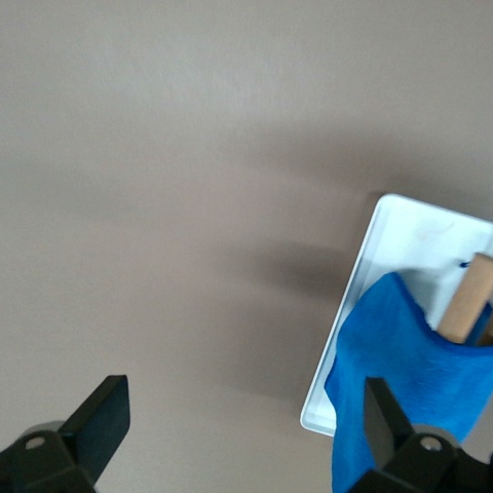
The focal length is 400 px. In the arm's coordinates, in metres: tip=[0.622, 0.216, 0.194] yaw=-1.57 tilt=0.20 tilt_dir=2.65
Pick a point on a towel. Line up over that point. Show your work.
Towel: at (443, 382)
Where the gripper would land: (280, 264)
Offset right in the image ~ 0.099 m
Offset up in the image ~ -0.024 m
Image right, in the arm's axes = (cos(yaw), sin(yaw)) = (cos(-1.57), sin(-1.57)) = (0.001, -1.000)
Image up, in the arm's axes = (-sin(yaw), cos(yaw)) = (1.000, 0.001)
Move = offset right * image right + offset up * image up = 0.099 * (0.001, -1.000) + (-0.024) * (1.000, 0.001) = (-0.024, -0.099) m
New position = tip + move = (0.622, 0.216) + (-0.024, -0.099) = (0.598, 0.117) m
Distance to move = sqrt((-0.024)**2 + (-0.099)**2) = 0.102 m
Lined up before the move (within 0.02 m)? 0.102 >= 0.02, so no
